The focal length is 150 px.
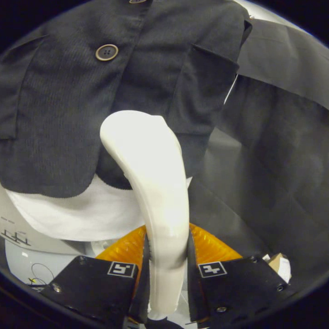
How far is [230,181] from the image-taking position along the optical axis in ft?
2.290

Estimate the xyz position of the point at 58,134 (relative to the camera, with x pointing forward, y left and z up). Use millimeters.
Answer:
(98, 90, 30)

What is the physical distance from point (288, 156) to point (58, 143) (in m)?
0.651

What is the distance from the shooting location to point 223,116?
701 mm

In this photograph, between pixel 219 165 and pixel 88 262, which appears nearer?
pixel 88 262

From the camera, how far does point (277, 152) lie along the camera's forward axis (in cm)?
46.3

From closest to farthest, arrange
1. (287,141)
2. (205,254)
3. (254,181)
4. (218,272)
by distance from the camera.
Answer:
1. (218,272)
2. (205,254)
3. (287,141)
4. (254,181)

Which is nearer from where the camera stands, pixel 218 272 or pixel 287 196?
pixel 218 272

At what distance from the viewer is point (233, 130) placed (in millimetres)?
661

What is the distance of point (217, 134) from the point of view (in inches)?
29.69

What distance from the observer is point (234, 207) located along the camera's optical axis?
2.183 ft

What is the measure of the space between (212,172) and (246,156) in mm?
239

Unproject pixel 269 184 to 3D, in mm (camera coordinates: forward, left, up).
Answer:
(503, -443, -93)

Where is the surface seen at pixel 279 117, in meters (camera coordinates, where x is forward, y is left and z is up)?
(0.428, -0.458, 0.221)

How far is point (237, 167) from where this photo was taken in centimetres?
65.7

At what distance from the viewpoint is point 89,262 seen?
0.059 metres

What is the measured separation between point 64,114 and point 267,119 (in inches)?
26.29

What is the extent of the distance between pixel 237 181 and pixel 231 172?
0.059m

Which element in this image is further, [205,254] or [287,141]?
[287,141]

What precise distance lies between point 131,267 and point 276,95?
72.2cm

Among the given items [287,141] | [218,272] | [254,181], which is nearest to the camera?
[218,272]

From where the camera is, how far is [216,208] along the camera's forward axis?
2.555 ft

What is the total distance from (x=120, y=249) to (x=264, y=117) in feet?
2.244
